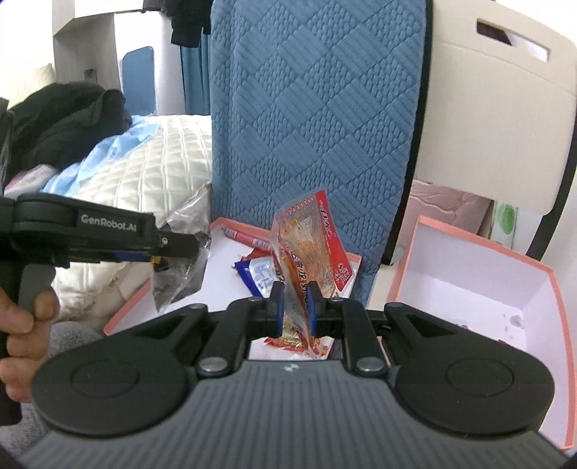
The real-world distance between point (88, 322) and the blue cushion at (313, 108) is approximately 47.1 centimetres.
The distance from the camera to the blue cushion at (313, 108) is 37.2 centimetres.
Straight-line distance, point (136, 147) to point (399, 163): 58.3 centimetres.
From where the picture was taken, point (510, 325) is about 31.9 centimetres away.
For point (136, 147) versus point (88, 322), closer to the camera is point (88, 322).
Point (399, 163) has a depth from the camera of 34.4 centimetres.
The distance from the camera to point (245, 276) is 41.2 centimetres.
